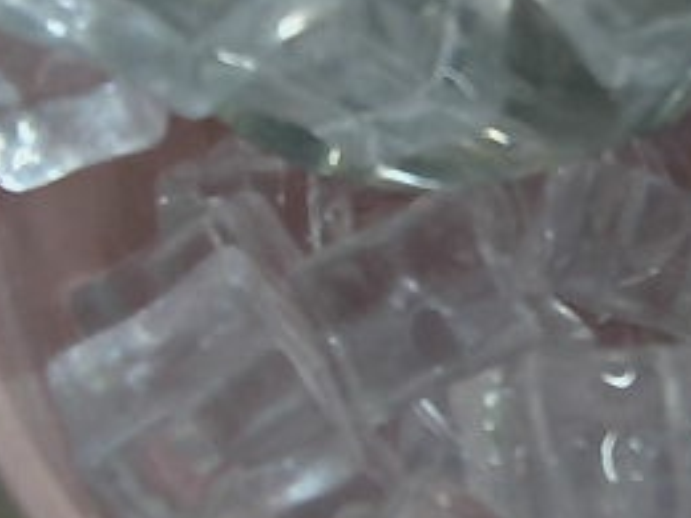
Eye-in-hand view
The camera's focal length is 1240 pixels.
Give me the depth of pixel (679, 81). I need it in millimetres. Just the number.
=> 126
Depth to pixel (259, 296), please. I need it in millimetres. Just the number.
=> 139
Is it more than 90 millimeters from the camera to pixel (392, 152)?
=> yes
Pixel (163, 57) closer than 300 millimeters to the lens?
=> yes
How far is pixel (679, 81) from pixel (163, 57) in millimetres? Just the number.
=> 52
What's the camera's distance to pixel (330, 142) in millimetres? Just the number.
=> 127
Estimate the camera's range to pixel (43, 54). I need it in millimetres. Just the number.
=> 131
Distance of pixel (346, 503) from the lens in millimetres? Just the number.
=> 137
